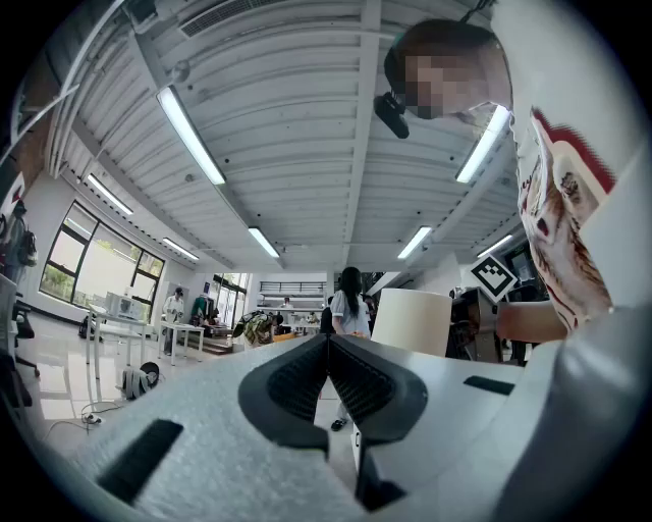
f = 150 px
I'd like the distance from the camera to the spot at pixel (389, 231). In feet, please. Number only. 10.7
Give an estimate of the distance between the spot at pixel (193, 282) and the spot at pixel (346, 220). In feet, please. Number only. 18.6
How far are the spot at pixel (441, 269) and the spot at pixel (390, 262) from each other in feet? Number only. 5.8
What's the depth to the spot at pixel (301, 251) in feet? Number only. 13.5
What distance is the spot at pixel (346, 220) from the camera at in feet? Number only. 9.0
Along the viewing direction, how far away is the spot at pixel (193, 282) in feet? Number only. 14.8
Give the depth of the spot at pixel (390, 262) relative to the camera. In feet, please. Number only. 15.8
